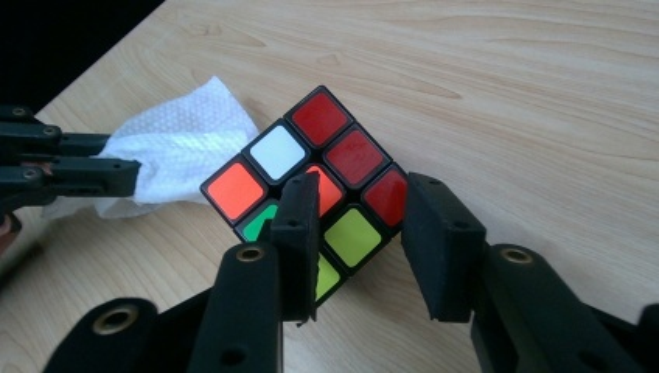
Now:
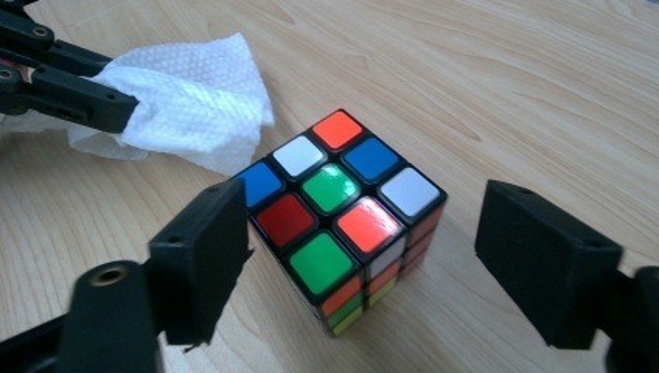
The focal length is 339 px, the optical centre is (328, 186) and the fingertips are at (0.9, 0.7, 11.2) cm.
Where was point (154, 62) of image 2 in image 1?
[147, 126]
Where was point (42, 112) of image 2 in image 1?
[68, 196]
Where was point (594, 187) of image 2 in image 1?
[586, 107]
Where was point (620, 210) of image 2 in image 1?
[619, 122]
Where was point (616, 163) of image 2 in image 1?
[604, 77]
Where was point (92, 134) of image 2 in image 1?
[113, 202]
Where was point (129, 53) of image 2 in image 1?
[124, 125]
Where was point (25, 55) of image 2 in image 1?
[42, 153]
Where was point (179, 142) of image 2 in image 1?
[182, 189]
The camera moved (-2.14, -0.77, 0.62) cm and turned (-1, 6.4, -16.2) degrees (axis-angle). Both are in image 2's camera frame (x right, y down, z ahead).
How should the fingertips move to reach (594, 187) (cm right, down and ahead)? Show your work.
In image 1: (586, 107)
Lens distortion: small
Without the rotation = (586, 107) rotated by (1, -6.4, 16.2) degrees = (543, 172)
Shift in x = 543 - 594 = -51 px
Pixels from centre = 543 - 328 = 215 px
Depth = (focal length · move right - pixels from centre · move ahead) / shift = (339 · (-2.14) - 215 · 0.62) / (-51) = (-725.46 - 133.3) / (-51) = -858.76 / (-51) = 16.8 cm
Right of the camera = (x - centre x) · depth / focal length = (594 - 328) · 16.8 / 339 = 13.2 cm
Down from the camera = (y - centre y) · depth / focal length = (187 - 186) · 16.8 / 339 = 0.0 cm
From the fingertips = (right, down, depth) - fingertips = (13.2, 0.0, 16.8) - (0.9, 0.7, 11.2) = (12.3, -0.7, 5.6) cm
Would closing now pinch that exact spot? no
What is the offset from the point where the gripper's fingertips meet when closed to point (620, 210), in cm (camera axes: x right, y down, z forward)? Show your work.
In image 1: (619, 122)
Lens distortion: small
Without the rotation = (619, 122) rotated by (1, -6.4, 16.2) degrees = (566, 193)
Shift in x = 566 - 620 = -54 px
Pixels from centre = 566 - 328 = 238 px
Depth = (focal length · move right - pixels from centre · move ahead) / shift = (339 · (-2.14) - 238 · 0.62) / (-54) = (-725.46 - 147.56) / (-54) = -873.02 / (-54) = 16.2 cm
Right of the camera ≈ 14.1 cm
Down from the camera ≈ 1.2 cm
From the fingertips = (right, down, depth) - fingertips = (14.1, 1.2, 16.2) - (0.9, 0.7, 11.2) = (13.2, 0.5, 5.0) cm
Would closing now pinch that exact spot? no
